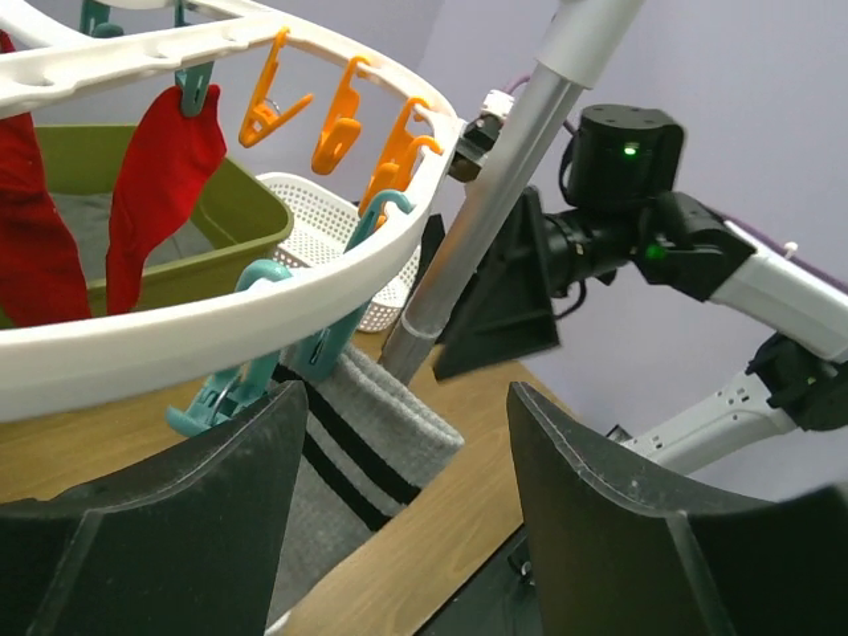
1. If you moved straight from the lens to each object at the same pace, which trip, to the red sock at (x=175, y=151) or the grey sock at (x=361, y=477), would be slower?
the red sock
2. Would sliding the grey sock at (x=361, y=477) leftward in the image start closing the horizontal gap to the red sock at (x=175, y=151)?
yes
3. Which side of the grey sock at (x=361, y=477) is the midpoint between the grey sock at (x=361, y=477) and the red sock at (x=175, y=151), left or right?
left
